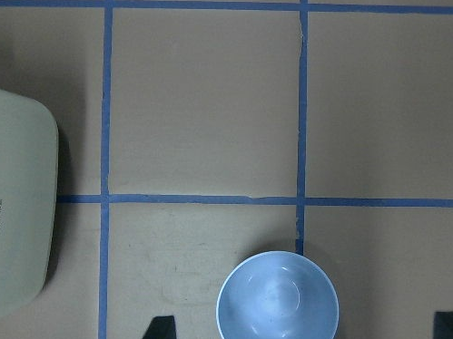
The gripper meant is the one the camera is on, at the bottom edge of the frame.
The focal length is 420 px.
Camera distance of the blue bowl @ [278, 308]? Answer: about 52 centimeters
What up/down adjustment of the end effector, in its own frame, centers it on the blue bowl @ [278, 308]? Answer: down 15 centimeters
